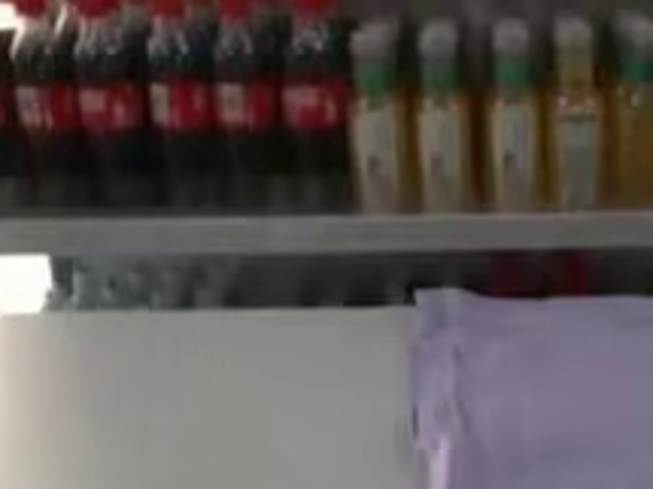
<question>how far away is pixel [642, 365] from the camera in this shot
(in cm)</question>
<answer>It's 46.8 centimeters away.</answer>
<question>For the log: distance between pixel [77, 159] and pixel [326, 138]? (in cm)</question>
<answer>About 27.0 centimeters.</answer>
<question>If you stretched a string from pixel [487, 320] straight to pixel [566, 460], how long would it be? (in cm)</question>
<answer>Around 16.1 centimeters, point to point.</answer>
